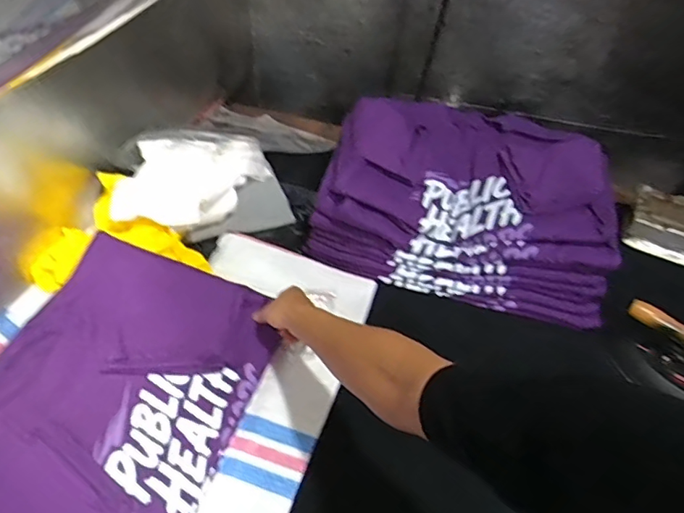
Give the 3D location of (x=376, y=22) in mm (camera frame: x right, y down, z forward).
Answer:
(92, -629, 1389)

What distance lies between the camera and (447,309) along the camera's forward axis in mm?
985

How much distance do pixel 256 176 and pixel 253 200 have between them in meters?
0.050

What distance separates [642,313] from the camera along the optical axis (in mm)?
868

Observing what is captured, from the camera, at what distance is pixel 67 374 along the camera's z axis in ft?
2.497

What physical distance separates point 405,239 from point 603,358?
0.415 meters

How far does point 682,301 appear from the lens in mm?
1094

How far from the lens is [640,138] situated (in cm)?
166.4

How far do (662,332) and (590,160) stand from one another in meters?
0.340

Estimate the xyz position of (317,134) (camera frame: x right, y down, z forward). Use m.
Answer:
(-0.065, -0.318, 1.346)

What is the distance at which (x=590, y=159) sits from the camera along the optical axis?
3.244 ft

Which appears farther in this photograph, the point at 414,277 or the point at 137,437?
the point at 414,277

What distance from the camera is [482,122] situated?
107.2 cm

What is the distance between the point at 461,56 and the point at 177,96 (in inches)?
30.67

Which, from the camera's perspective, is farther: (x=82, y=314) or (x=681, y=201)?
(x=681, y=201)

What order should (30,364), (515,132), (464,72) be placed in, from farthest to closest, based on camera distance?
(464,72) > (515,132) > (30,364)

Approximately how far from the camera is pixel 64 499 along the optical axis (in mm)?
628

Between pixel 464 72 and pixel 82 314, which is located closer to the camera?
pixel 82 314

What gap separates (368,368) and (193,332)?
36.3 cm

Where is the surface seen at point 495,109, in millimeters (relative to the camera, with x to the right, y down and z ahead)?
(472, -452, 1586)

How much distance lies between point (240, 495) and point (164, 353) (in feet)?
0.781

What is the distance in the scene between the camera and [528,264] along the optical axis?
913 mm

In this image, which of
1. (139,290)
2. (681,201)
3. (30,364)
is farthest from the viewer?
(681,201)
